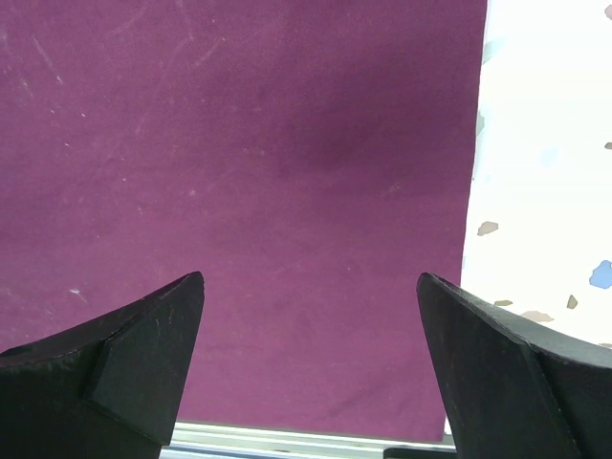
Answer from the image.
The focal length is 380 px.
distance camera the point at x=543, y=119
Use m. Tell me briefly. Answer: From where the picture was taken, the point at x=543, y=119 is about 0.15 meters away.
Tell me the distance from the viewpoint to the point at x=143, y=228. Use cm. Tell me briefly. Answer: The camera sees the point at x=143, y=228 at a depth of 23 centimeters.
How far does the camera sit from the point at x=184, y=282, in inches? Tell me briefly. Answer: From where the picture was taken, the point at x=184, y=282 is about 5 inches away.
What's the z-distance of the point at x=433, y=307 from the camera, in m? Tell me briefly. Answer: The camera is separated from the point at x=433, y=307 by 0.13 meters.
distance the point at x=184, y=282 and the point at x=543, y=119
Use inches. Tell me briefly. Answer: A string stretched from the point at x=184, y=282 to the point at x=543, y=119 would measure 6 inches.
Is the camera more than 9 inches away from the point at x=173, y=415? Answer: no
